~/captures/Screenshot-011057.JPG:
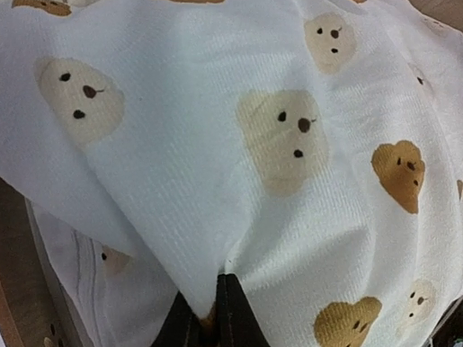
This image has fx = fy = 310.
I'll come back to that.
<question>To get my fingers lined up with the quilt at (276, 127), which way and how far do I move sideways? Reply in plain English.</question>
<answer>To be in line with the quilt at (276, 127), the fingertips should slide 2.6 cm right.</answer>
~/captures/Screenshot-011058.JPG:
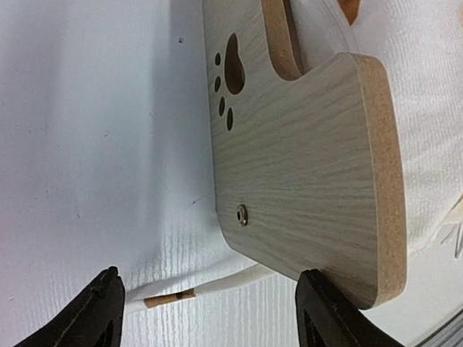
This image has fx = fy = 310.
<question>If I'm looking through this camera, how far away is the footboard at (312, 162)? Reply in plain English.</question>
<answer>The depth at the footboard at (312, 162) is 9.5 cm.</answer>
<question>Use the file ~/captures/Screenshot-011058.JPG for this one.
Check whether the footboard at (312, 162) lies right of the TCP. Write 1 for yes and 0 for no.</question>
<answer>1</answer>
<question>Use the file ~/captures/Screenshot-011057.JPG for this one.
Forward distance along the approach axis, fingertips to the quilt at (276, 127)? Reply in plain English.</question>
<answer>The along-axis distance from the fingertips to the quilt at (276, 127) works out to 5.0 cm.</answer>
